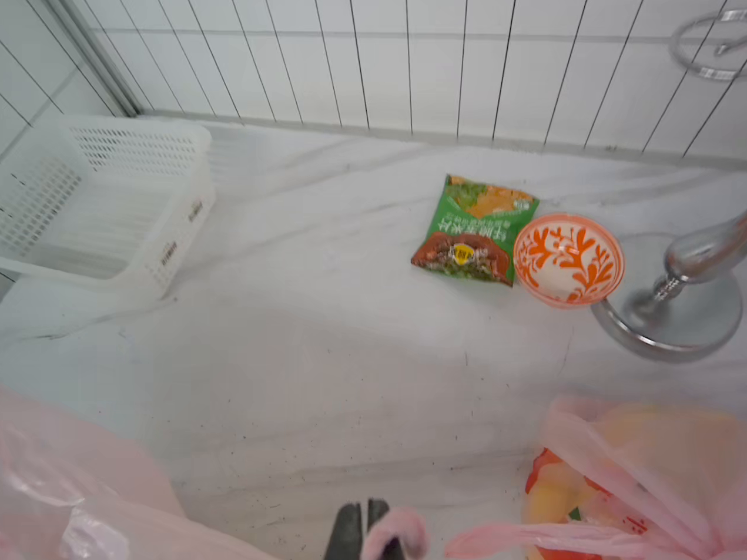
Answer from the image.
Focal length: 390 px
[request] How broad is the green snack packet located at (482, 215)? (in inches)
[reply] Something like 4.3in.
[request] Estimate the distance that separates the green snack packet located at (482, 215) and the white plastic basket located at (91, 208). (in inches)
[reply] They're about 25.7in apart.
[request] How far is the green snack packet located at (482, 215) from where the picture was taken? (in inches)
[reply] Its depth is about 20.5in.
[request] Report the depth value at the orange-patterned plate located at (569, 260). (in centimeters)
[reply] Approximately 47.9cm.
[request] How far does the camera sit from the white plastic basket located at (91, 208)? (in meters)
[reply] I'd estimate 0.686m.
